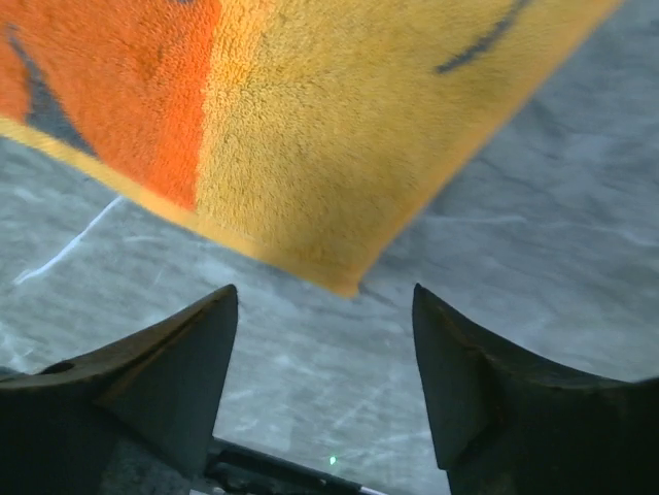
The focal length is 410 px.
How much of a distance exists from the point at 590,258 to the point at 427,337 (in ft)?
0.23

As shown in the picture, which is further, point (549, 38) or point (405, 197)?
point (405, 197)

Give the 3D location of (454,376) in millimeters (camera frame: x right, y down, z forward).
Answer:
(27, 31, 94)

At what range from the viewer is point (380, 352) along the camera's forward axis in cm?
19.8

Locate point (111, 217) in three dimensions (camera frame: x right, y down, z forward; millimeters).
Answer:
(-87, -11, 156)

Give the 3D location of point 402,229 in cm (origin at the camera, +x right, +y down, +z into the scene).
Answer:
(2.3, -0.6, 14.4)

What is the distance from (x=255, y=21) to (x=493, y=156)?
7.7cm

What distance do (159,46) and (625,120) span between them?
0.425ft

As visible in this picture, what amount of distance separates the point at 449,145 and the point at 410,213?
2.8cm

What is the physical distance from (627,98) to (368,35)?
0.07m

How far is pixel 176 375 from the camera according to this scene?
0.10m

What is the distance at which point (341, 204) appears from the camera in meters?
0.14

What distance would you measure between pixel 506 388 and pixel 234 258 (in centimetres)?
12.2

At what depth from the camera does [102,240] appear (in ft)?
0.54

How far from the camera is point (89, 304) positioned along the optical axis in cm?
19.8

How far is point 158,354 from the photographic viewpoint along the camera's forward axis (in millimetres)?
86

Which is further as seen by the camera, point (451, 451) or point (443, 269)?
point (443, 269)

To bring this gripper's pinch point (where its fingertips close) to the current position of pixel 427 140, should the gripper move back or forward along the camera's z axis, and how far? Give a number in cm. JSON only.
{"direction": "back", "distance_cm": 2.9}

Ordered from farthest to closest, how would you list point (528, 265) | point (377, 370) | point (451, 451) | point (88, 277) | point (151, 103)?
1. point (377, 370)
2. point (88, 277)
3. point (528, 265)
4. point (151, 103)
5. point (451, 451)

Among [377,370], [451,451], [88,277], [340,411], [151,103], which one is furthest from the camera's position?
[340,411]

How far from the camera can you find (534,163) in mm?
122

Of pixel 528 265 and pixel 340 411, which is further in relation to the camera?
pixel 340 411

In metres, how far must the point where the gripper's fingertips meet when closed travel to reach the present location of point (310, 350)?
0.06

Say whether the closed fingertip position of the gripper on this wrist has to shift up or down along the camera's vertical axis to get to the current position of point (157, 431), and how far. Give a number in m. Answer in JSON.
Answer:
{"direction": "down", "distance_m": 0.021}

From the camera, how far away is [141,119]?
0.411 ft

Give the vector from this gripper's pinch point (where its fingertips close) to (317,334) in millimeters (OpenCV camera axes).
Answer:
(-4, 24, 44)

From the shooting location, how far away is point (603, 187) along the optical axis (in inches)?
4.90
